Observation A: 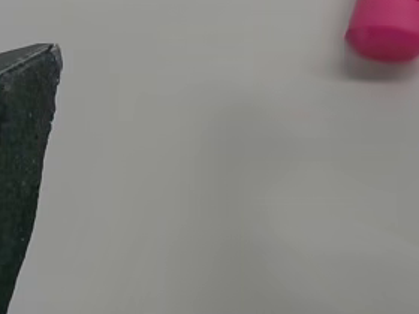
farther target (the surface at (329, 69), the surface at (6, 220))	surface at (329, 69)
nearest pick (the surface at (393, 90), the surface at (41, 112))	surface at (41, 112)
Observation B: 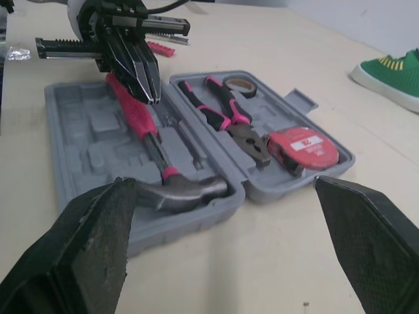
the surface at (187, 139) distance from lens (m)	0.233
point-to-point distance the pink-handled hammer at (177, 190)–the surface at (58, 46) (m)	0.148
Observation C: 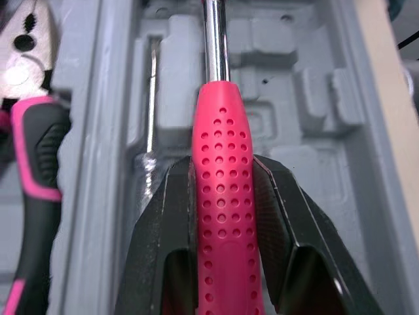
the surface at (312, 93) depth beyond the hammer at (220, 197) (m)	0.042
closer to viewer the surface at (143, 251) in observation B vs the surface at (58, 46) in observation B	surface at (143, 251) in observation B
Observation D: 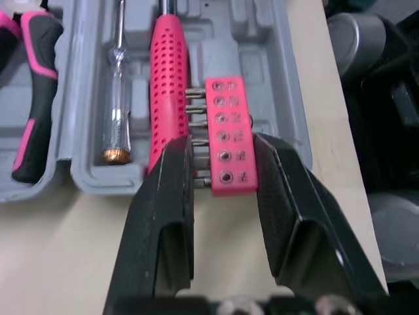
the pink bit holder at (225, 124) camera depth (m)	0.095
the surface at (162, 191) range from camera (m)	0.064
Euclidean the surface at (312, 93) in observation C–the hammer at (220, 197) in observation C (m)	0.078
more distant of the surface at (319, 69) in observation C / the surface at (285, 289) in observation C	surface at (319, 69) in observation C
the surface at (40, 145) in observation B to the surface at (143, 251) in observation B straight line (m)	0.136
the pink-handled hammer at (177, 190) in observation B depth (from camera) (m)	0.176
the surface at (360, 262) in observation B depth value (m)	0.073
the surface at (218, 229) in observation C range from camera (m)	0.082
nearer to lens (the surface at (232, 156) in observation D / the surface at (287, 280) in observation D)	surface at (287, 280) in observation D
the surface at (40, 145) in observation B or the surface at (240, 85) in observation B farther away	surface at (240, 85) in observation B
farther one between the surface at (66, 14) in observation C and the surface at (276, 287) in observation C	surface at (66, 14) in observation C
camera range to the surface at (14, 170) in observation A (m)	0.078
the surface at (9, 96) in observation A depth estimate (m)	0.078
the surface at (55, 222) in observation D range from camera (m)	0.135
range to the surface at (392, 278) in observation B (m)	0.061
